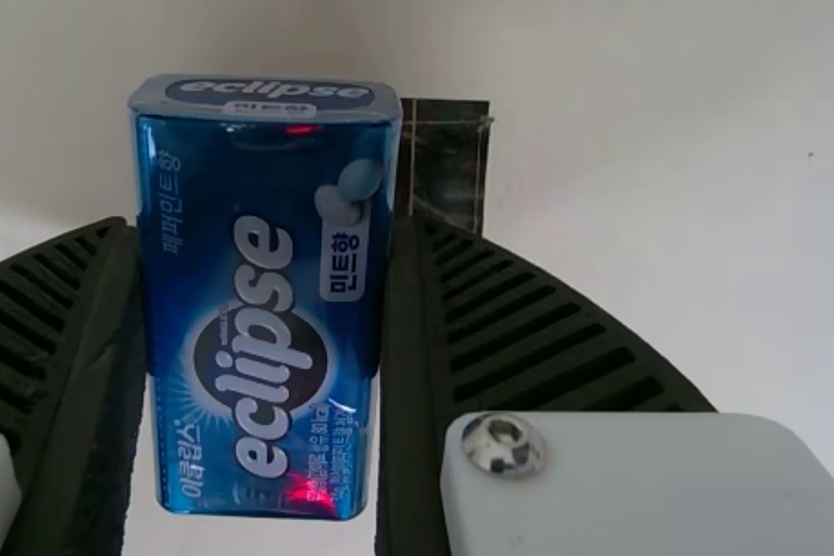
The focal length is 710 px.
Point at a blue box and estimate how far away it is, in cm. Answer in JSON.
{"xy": [264, 173], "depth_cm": 10.4}
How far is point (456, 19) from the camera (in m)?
0.136
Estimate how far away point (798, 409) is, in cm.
16.2
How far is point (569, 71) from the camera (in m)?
0.139
